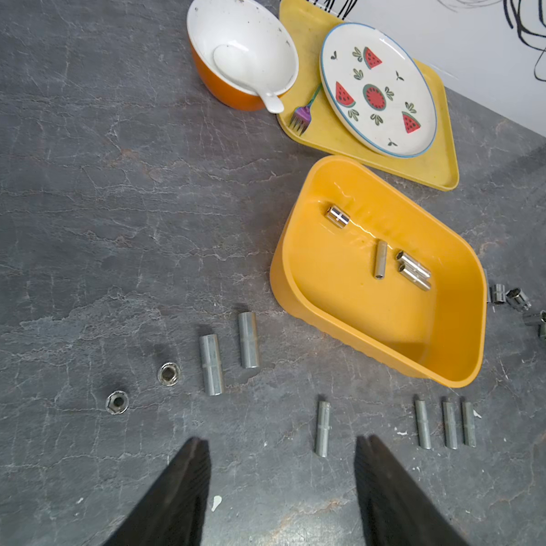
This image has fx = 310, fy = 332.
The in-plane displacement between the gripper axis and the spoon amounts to 5.4 centimeters to the left and 13.4 centimeters up.
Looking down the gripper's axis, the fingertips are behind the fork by 35.8 centimeters.
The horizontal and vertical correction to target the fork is 2.4 centimeters to the right and 8.0 centimeters up.
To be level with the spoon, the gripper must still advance 35.3 centimeters.
